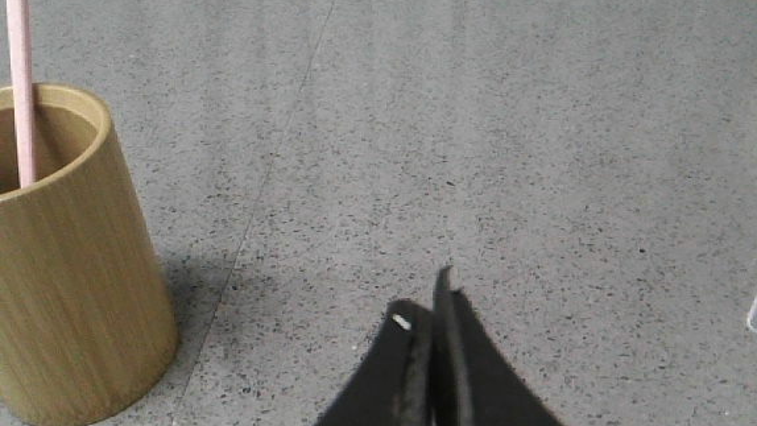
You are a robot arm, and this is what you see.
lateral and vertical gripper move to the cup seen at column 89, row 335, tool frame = Left 14 cm, down 9 cm.
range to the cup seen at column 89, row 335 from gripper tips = 20 cm.
